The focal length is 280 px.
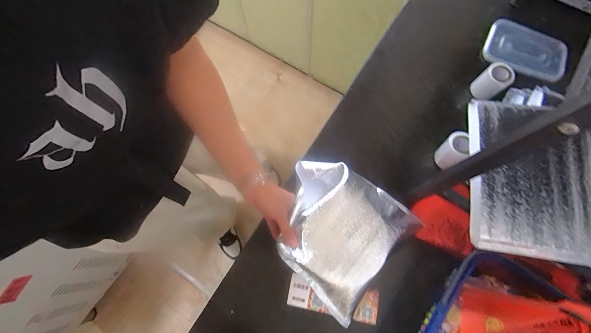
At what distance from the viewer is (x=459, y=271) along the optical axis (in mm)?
438

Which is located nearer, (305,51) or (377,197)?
(377,197)

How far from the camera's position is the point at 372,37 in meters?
0.99

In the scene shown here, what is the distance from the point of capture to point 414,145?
0.57m

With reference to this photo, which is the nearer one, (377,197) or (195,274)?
(377,197)

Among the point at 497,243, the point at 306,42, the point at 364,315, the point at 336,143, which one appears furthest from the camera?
the point at 306,42

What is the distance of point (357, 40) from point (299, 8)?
10.55 inches

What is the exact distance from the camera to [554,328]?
0.40 meters

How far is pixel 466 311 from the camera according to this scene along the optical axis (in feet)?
1.37

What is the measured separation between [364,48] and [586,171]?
794mm

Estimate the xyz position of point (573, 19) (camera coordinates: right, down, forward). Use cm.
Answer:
(62.3, -33.0, 63.2)

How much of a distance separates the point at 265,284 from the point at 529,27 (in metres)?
0.78

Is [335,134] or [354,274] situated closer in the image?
[354,274]

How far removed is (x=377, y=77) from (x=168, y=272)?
3.906 feet

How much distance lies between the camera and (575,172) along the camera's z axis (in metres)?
0.42

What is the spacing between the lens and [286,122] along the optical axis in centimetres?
143.2

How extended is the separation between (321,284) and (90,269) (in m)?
0.89

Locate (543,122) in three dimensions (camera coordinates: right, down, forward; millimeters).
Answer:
(205, -36, 233)

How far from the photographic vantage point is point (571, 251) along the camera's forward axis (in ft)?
1.30

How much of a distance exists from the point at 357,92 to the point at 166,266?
114.3 centimetres

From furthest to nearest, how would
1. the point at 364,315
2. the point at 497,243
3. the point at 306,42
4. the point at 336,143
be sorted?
the point at 306,42, the point at 336,143, the point at 364,315, the point at 497,243

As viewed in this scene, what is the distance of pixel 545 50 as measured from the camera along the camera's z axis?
612 millimetres

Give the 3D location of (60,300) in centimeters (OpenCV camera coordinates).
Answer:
(-72.0, 41.0, 86.3)
